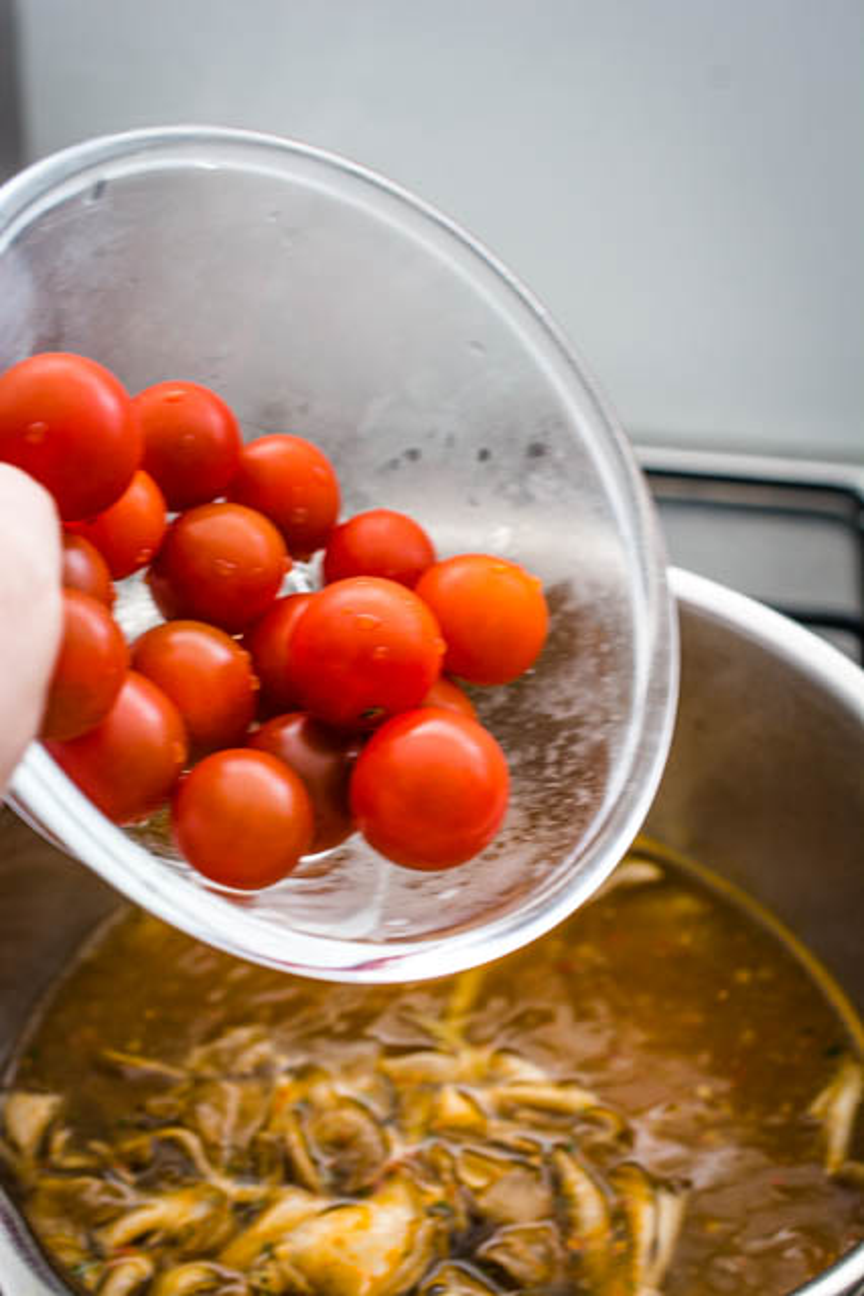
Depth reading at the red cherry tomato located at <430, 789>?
33.7 centimetres.
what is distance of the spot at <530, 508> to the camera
40.5 centimetres.
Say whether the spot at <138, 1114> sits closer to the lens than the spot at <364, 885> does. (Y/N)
N.
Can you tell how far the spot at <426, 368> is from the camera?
40.8 centimetres.
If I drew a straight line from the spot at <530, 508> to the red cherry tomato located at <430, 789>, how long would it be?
8.8 centimetres.
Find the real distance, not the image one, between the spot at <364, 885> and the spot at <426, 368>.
10.7 centimetres.
